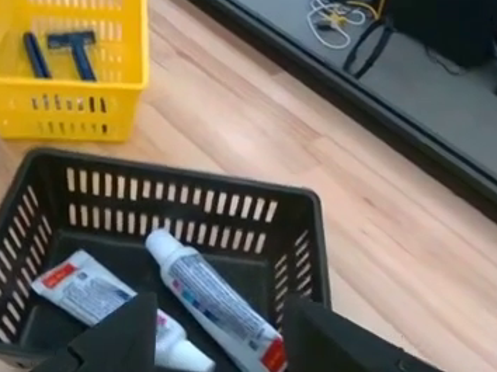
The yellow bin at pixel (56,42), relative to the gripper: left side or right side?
Left, that's it.
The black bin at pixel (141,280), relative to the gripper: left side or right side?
Left, that's it.
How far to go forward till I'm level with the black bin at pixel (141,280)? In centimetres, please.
That'd be 13.5 cm.
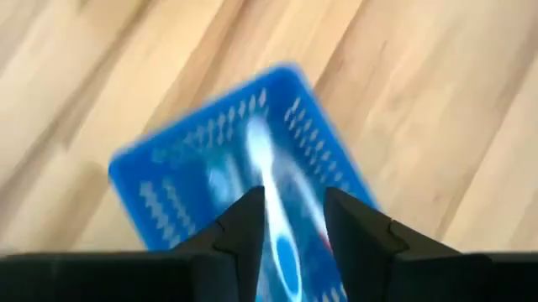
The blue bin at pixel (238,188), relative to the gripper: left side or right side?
Left, that's it.
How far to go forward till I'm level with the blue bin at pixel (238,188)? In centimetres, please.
That'd be 6.3 cm.
